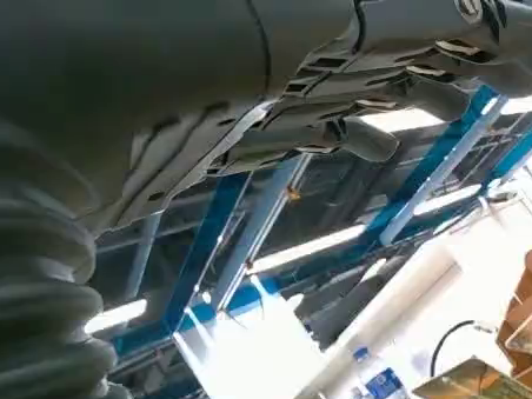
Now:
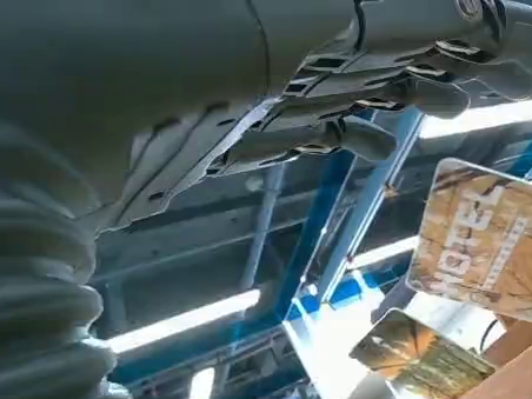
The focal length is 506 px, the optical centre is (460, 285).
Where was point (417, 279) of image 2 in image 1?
[516, 341]
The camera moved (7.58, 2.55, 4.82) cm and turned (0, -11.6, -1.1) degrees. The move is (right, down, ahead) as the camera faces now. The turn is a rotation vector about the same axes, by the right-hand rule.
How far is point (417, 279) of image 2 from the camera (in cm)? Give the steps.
Same point in image 1: (516, 341)
Lens distortion: small
With the camera's turn undone = (516, 341) rotated by (0, 11.6, 1.1) degrees = (622, 346)
Shift in x = 622 - 417 = 205 px
Pixels from centre = 622 - 460 = 162 px
Depth = (focal length * move right - pixels from centre * move ahead) / shift = (506 * 7.58 - 162 * 4.82) / 205 = (3835.48 - 780.84) / 205 = 3054.64 / 205 = 14.9 cm
